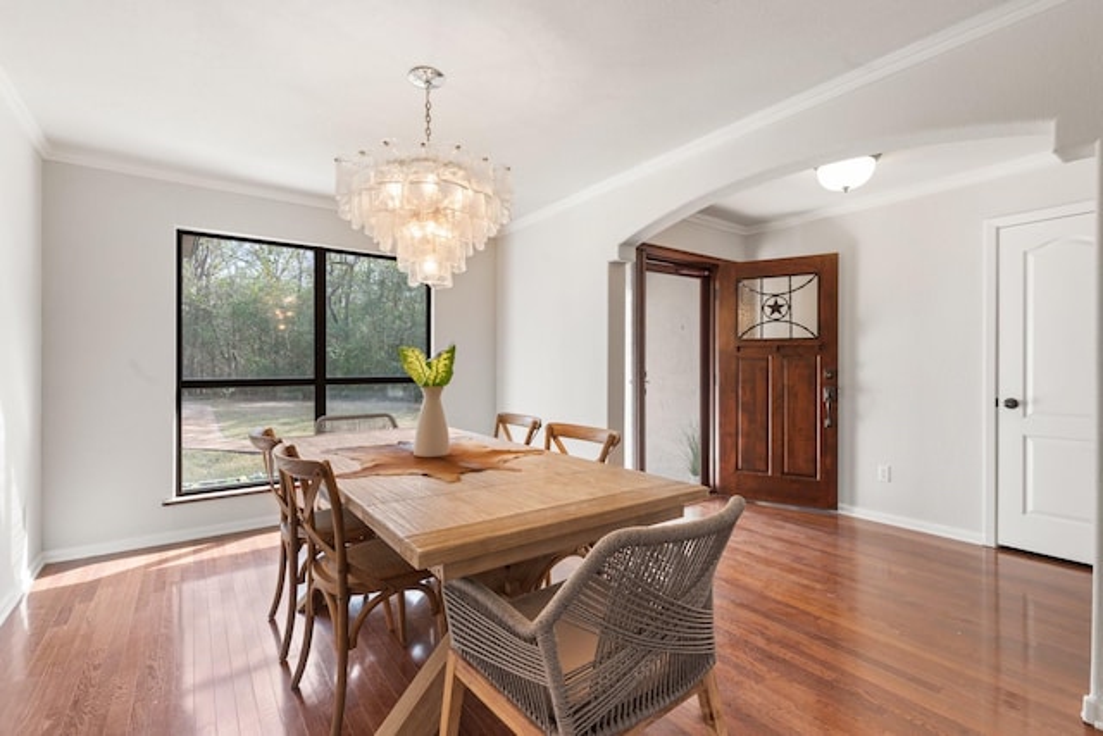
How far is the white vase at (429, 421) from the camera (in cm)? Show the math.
Edges: (431, 386), (431, 457)
Real size ≈ 29.5 cm
Size in pixels = 457 - 386 = 71 px
Focal length ≈ 520 px
Distance from the camera = focal length × real size / size in pixels = 520 × 29.5 / 71 = 216.1 cm
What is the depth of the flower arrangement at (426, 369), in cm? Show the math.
Edges: (399, 358), (455, 358)
Real size ≈ 22.6 cm
Size in pixels = 455 - 399 = 56 px
Distance from the camera = focal length × real size / size in pixels = 520 × 22.6 / 56 = 209.9 cm
